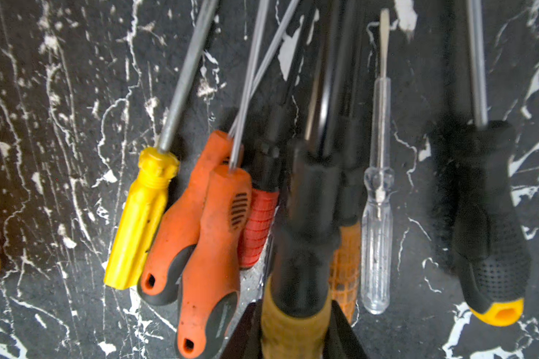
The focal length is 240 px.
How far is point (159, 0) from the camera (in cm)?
10.0
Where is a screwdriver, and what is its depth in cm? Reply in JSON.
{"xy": [375, 271], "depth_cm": 11.8}
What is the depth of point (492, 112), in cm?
10.6
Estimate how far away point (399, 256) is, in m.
0.130
